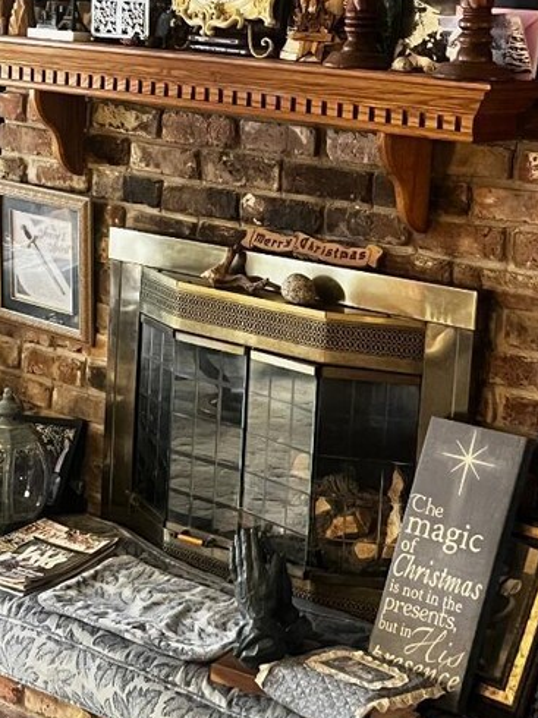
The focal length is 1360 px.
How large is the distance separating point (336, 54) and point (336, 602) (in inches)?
46.4

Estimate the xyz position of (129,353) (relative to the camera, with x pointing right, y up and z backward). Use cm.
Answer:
(-34, 1, -335)

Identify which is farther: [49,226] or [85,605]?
[49,226]

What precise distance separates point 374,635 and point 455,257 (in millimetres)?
772

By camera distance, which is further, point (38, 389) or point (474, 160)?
point (38, 389)

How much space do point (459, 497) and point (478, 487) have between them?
45 millimetres

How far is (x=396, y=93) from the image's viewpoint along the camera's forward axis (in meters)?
2.45

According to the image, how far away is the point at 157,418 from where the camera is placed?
329cm

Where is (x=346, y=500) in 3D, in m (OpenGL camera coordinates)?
(0.17, -0.31, -2.96)

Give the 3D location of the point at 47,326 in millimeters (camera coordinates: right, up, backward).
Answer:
(-582, 87, -3564)

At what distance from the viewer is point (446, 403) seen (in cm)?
276

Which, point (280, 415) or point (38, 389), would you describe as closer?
point (280, 415)

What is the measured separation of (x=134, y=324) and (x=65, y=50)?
70 centimetres

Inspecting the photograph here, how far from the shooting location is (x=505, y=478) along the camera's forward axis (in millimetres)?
2589

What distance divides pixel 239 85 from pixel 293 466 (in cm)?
84

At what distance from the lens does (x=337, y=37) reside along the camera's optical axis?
8.91 ft

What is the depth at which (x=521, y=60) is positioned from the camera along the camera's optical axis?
2.52 m

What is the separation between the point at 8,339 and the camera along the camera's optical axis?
3.70 m

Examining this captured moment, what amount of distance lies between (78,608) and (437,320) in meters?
0.98

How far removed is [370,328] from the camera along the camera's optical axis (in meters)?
2.82

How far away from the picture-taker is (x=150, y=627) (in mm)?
2819
